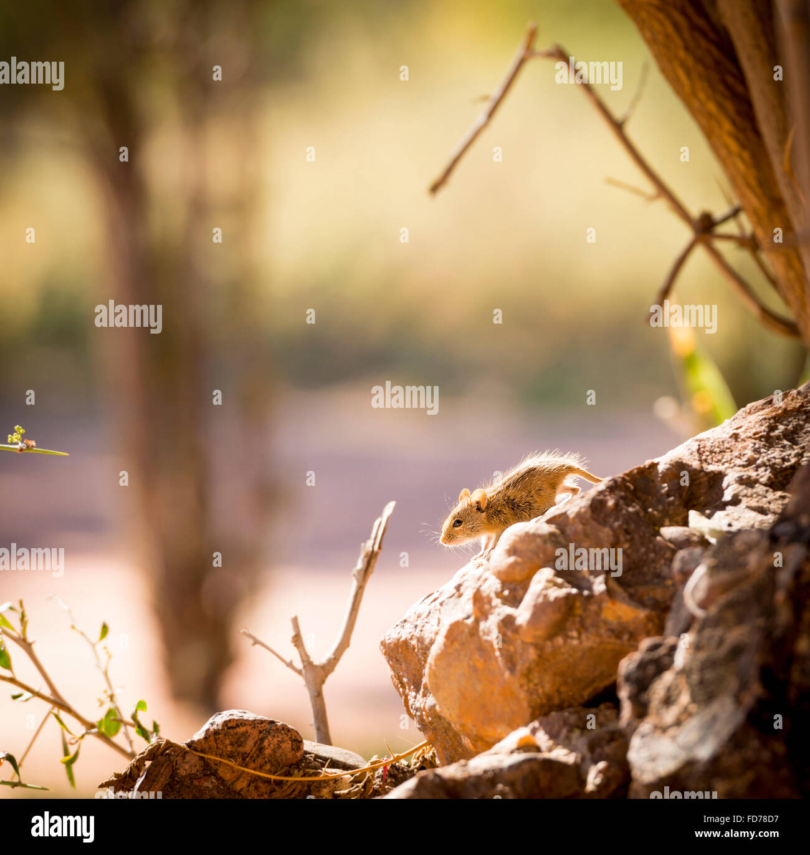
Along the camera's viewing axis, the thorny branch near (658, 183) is 85.7 cm out.
